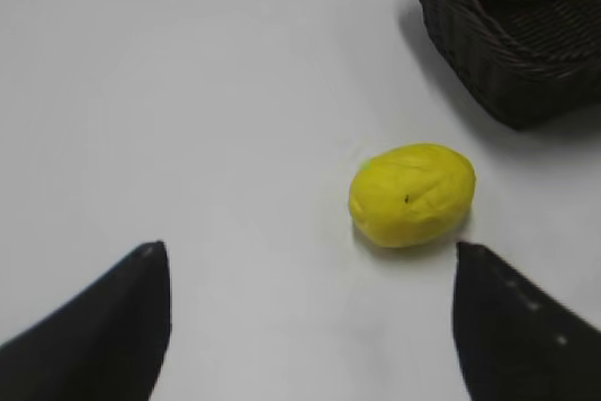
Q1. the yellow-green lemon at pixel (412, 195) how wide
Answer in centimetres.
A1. Something like 8.0 cm.

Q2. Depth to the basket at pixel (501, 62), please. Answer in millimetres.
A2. 347 mm, roughly.

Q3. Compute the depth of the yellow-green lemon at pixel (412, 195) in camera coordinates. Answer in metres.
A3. The camera is 0.332 m from the yellow-green lemon at pixel (412, 195).

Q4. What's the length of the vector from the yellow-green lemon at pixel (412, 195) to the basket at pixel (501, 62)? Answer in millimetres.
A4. About 102 mm.

